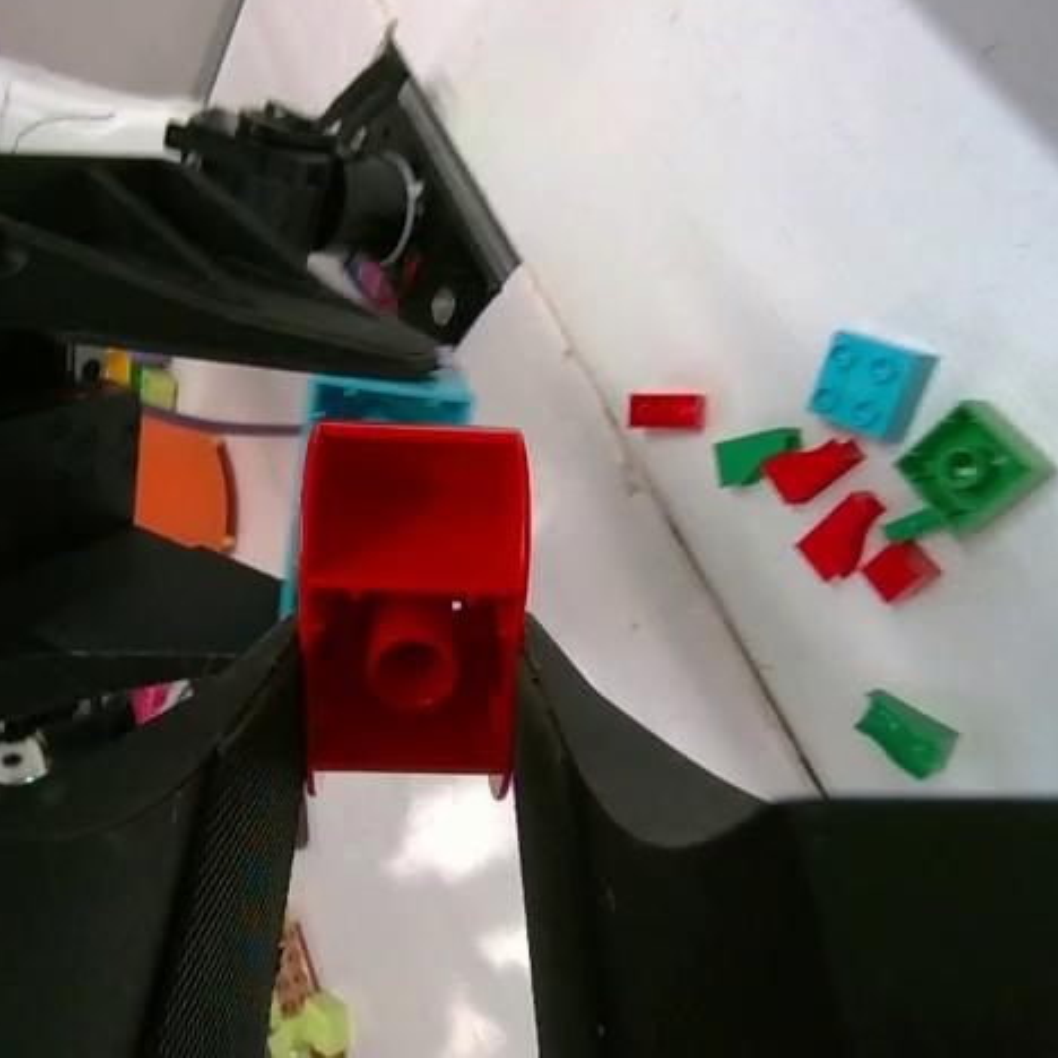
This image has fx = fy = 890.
Input: is the green brick located at 973,469 thinner than 8.4 cm across
Output: yep
Input: Width across the light blue lego located at 871,380, please. Answer in centimetres.
Output: about 3.4 cm
